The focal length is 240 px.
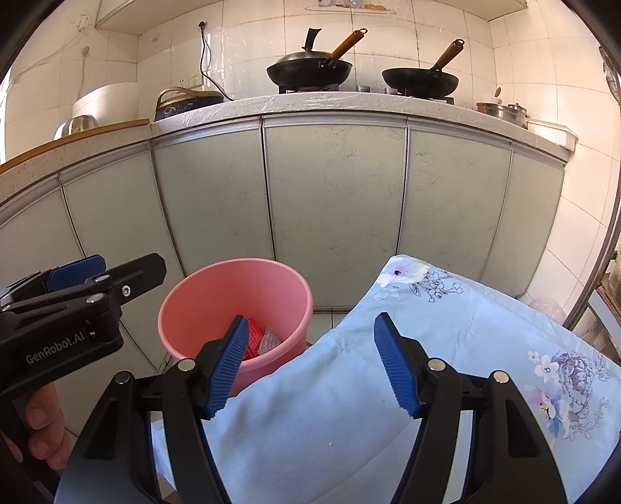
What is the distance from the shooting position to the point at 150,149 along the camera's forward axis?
1.892 feet

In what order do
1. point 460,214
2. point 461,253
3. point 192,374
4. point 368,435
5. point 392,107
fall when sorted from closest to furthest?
point 192,374 → point 368,435 → point 392,107 → point 460,214 → point 461,253

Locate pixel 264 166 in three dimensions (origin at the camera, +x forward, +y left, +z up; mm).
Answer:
(624, 132, 250)

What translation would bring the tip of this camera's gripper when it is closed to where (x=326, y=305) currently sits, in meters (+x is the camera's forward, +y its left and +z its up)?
(0.757, -0.054, -0.149)

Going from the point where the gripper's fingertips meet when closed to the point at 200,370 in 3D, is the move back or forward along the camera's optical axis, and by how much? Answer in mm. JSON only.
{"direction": "back", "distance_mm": 58}

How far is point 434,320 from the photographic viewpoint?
0.278 m

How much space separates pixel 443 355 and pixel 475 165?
0.622 m

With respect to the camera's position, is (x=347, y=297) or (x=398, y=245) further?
(x=347, y=297)

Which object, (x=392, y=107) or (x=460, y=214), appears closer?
(x=392, y=107)

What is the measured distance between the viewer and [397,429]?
0.167m

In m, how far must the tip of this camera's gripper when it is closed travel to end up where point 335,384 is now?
0.129

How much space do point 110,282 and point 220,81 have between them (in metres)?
1.283

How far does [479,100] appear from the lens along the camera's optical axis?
84.7cm

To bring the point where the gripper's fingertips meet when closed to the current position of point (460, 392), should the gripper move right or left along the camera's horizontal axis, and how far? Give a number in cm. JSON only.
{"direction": "right", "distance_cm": 4.7}

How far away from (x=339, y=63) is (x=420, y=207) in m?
0.552

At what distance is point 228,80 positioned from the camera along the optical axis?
2.990 ft

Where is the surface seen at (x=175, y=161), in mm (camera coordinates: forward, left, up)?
(616, 422, 293)

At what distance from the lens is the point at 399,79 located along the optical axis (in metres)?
0.646

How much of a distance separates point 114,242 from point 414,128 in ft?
2.824

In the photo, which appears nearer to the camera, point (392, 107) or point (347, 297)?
point (392, 107)

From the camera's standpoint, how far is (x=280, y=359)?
9.71 inches

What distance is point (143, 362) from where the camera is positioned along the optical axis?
54.4 centimetres

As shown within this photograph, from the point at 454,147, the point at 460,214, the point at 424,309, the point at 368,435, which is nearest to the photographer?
the point at 368,435

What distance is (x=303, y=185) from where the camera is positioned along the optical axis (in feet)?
2.138

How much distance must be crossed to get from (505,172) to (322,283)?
756 mm

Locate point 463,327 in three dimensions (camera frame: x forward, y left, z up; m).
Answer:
(0.258, -0.199, -0.094)

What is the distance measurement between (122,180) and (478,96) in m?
1.607
